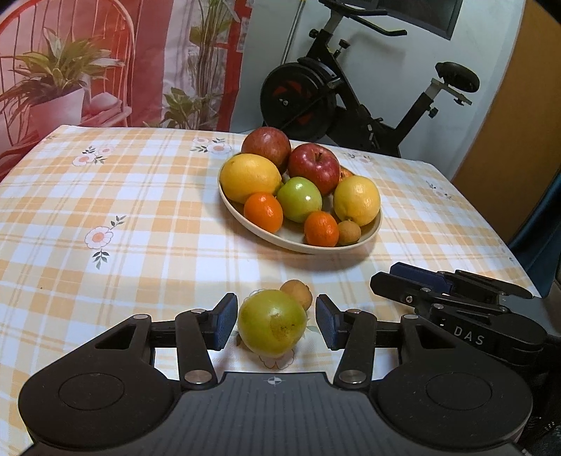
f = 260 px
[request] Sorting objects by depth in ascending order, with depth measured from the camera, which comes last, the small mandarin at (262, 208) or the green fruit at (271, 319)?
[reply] The small mandarin
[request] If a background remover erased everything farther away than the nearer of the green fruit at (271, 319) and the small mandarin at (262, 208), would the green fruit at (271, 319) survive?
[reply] Yes
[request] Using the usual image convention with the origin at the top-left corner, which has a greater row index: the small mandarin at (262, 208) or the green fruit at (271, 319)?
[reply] The green fruit
